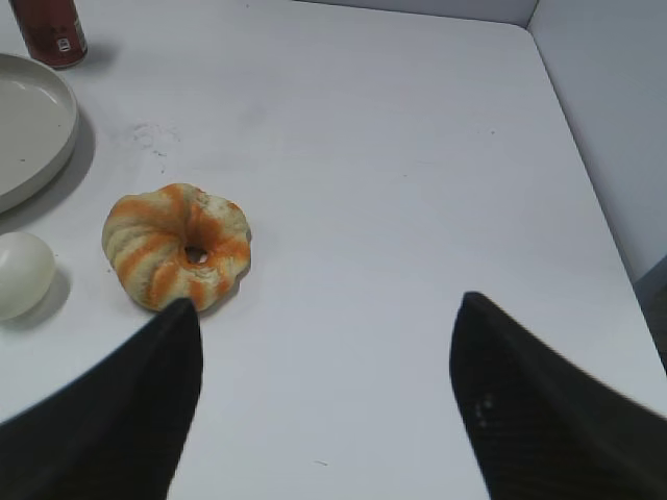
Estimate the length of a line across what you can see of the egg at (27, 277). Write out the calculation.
Actual size ≈ 5.3 cm
Edge pixels: (27, 233), (27, 309)
Size in pixels = 309 - 233 = 76 px
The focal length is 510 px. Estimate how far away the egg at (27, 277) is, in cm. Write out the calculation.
Distance from the camera = focal length * actual size / size in pixels = 510 * 5.3 / 76 = 35.6 cm
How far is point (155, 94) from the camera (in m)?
0.517
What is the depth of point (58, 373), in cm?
34.2
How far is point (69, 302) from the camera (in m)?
0.373
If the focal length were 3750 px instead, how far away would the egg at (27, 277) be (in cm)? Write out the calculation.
Distance from the camera = focal length * actual size / size in pixels = 3750 * 5.3 / 76 = 261.5 cm
